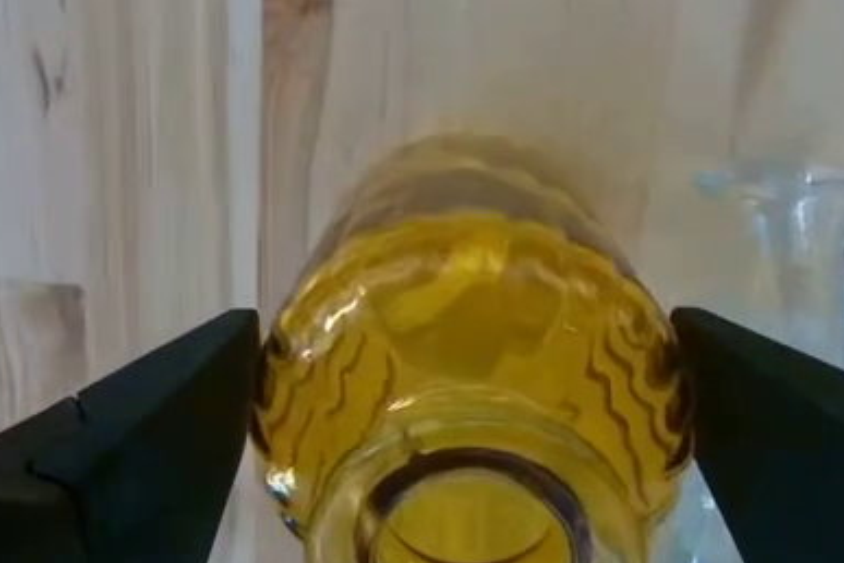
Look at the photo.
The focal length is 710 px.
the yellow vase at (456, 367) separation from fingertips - 0.02 m
